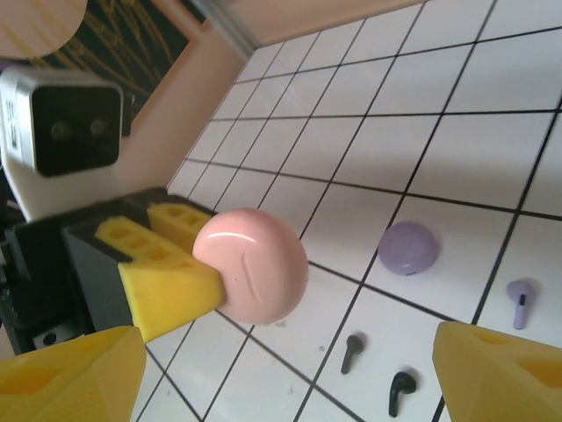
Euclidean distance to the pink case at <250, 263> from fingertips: 0.04 m.
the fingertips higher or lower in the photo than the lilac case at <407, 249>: Lower.
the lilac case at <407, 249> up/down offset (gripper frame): Down by 0.08 m.
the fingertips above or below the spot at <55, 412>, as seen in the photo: Above.
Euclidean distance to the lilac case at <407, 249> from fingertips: 0.23 m.
